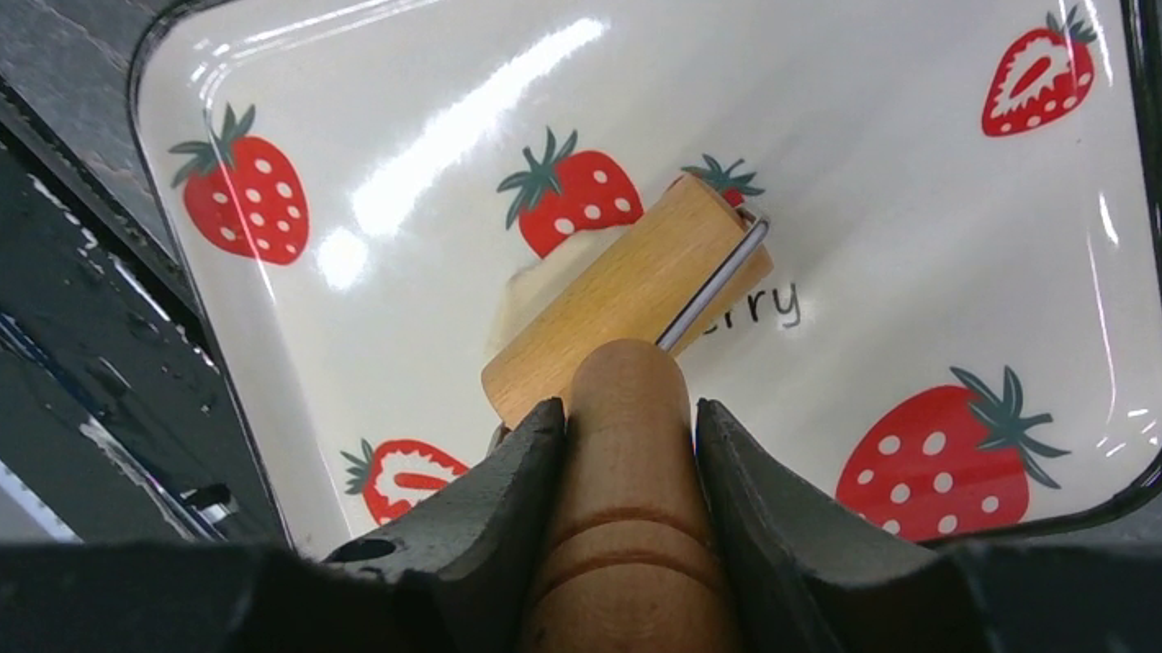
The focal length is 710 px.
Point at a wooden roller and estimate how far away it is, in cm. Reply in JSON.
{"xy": [621, 305], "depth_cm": 21.3}
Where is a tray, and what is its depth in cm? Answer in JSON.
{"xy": [900, 85], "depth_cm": 24.5}
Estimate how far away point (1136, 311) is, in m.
0.251
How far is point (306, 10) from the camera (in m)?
0.262
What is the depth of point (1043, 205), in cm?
24.7
